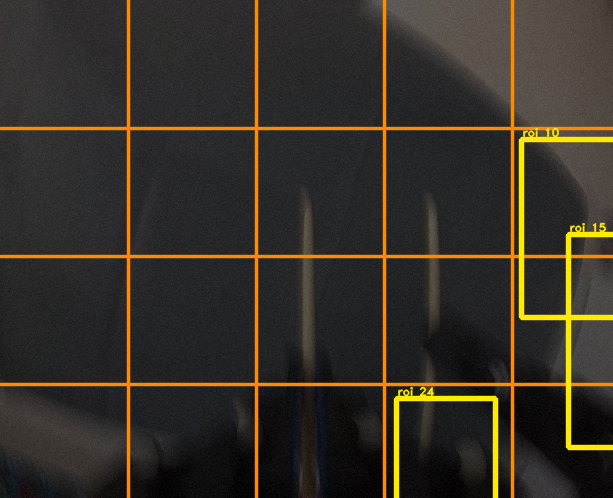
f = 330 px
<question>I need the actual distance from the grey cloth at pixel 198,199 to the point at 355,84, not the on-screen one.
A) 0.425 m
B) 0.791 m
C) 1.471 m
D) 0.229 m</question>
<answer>D</answer>
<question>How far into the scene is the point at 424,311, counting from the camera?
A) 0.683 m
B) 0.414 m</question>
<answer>B</answer>
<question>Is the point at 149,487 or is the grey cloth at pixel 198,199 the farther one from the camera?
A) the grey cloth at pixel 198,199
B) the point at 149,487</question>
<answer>A</answer>
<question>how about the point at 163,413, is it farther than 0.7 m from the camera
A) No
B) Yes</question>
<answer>A</answer>
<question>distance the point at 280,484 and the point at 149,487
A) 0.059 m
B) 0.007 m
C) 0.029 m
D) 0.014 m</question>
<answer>C</answer>
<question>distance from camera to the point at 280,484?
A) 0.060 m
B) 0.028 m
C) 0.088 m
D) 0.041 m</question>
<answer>A</answer>
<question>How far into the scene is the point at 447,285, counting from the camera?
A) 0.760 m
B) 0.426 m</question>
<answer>B</answer>
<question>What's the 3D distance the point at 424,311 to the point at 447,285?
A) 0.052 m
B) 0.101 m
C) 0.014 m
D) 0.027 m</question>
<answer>A</answer>
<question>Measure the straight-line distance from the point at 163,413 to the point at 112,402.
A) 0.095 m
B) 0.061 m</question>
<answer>B</answer>
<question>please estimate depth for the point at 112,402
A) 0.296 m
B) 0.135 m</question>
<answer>A</answer>
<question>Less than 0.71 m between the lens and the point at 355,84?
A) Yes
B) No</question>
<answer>A</answer>
